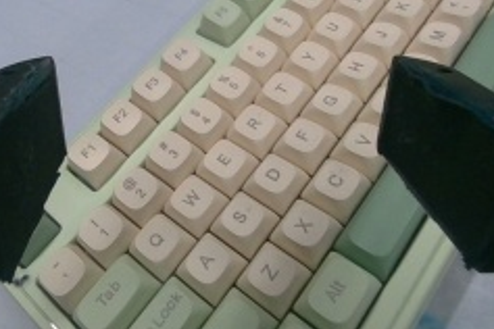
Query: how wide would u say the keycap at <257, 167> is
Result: 1.6 centimetres
